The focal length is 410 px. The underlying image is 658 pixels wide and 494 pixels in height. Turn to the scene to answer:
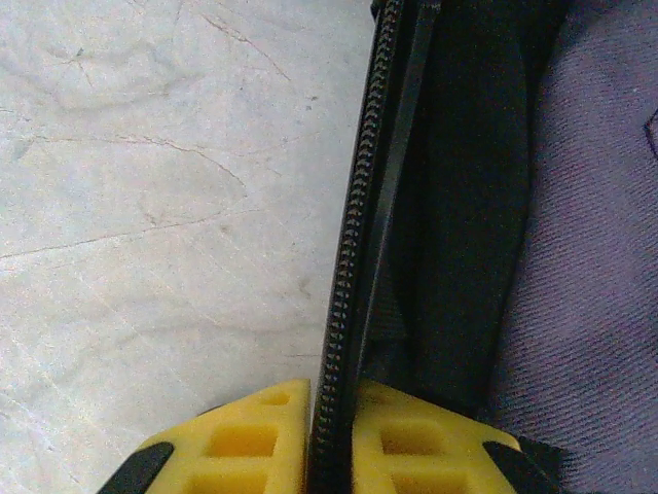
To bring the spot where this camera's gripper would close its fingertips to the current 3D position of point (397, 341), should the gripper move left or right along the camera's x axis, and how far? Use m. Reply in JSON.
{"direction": "right", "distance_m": 0.019}

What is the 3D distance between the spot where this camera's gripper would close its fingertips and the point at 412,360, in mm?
31

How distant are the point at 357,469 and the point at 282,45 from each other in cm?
18.6

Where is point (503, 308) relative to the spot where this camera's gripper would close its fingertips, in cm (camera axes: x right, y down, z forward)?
(4.8, -1.9, 1.7)

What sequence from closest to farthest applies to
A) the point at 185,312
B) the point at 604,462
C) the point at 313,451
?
the point at 313,451
the point at 604,462
the point at 185,312

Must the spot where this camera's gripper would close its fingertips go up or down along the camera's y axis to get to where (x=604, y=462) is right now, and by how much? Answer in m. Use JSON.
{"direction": "down", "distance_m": 0.019}

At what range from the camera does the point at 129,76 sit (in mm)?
184

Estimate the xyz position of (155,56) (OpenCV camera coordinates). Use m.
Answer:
(-0.078, -0.089, 0.186)

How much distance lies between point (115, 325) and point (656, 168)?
202 millimetres

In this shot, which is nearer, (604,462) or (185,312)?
(604,462)

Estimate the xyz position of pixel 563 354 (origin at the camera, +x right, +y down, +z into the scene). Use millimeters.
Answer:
(62, 27, 103)

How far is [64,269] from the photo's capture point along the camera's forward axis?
6.81 inches

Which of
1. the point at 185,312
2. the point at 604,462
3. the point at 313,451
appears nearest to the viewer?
the point at 313,451

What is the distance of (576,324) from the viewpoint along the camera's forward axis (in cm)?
10.4

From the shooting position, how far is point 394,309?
0.110 m

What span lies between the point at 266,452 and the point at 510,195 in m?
0.088

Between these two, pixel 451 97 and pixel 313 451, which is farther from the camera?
pixel 451 97

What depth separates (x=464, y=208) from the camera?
0.367 feet

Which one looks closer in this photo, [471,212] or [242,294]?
[471,212]

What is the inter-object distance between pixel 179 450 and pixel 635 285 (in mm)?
117

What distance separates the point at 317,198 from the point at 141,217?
0.257ft

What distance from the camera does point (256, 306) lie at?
0.578 ft

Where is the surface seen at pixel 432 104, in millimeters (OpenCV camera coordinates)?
(31, -41, 115)

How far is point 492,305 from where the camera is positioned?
0.109 m

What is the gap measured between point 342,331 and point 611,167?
0.096 meters

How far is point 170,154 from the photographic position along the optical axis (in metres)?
0.181

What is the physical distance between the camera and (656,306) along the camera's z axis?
4.20 inches
